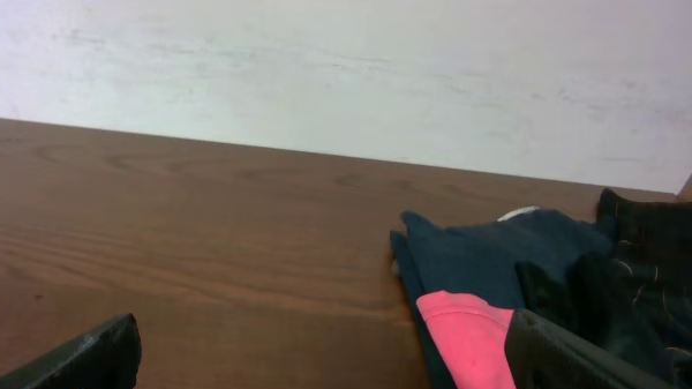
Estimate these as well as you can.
Q1. How far is the black jersey at (634, 271) from where the picture was taken? Answer in inches.
A1. 12.4 in

Q2. What is the lateral distance, with direction, from the gripper tips to the black jersey at (634, 271)? Answer in inches.
A2. Right by 10.5 in

